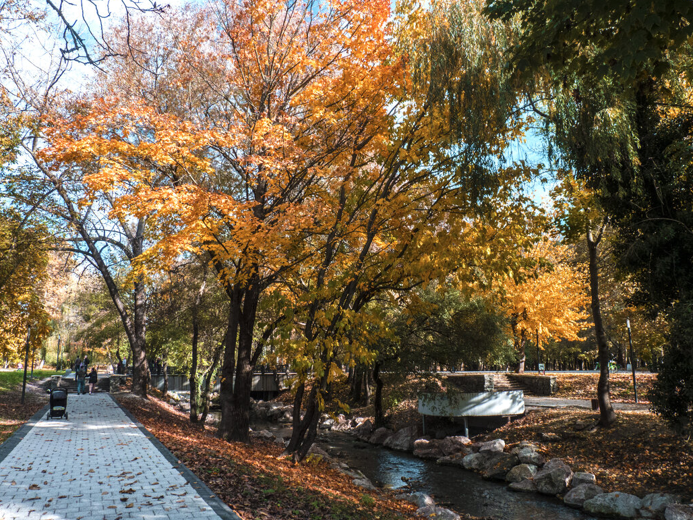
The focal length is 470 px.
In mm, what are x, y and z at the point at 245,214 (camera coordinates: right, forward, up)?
(-2049, 9647, 919)

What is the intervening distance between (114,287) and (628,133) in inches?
676

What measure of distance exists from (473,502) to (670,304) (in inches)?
251

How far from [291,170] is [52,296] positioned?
79.5ft

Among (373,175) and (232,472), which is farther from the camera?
(373,175)

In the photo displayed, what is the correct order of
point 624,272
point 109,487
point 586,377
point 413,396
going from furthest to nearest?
point 586,377
point 413,396
point 624,272
point 109,487

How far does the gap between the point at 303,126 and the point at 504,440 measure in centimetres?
1239

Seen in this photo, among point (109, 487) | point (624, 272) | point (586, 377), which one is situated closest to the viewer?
point (109, 487)

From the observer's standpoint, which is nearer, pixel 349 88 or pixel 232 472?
pixel 232 472

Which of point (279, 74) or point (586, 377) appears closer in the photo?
point (279, 74)

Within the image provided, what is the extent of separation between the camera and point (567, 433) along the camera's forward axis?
14605 millimetres

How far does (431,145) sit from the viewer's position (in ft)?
31.0

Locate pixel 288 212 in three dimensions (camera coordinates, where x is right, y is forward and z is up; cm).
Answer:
(-115, 938, 93)

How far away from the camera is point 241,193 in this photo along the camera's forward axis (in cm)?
1475

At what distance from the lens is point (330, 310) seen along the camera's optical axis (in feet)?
27.3

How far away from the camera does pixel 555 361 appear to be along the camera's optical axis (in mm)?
48990

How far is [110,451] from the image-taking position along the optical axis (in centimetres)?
902

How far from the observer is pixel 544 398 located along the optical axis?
73.7ft

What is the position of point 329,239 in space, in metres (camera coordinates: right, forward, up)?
(-0.36, 9.90, 0.44)

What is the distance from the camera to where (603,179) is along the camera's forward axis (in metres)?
9.96

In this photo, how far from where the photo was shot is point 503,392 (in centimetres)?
1821

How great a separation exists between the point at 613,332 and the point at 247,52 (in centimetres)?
2290

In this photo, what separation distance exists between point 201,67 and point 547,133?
29.5ft
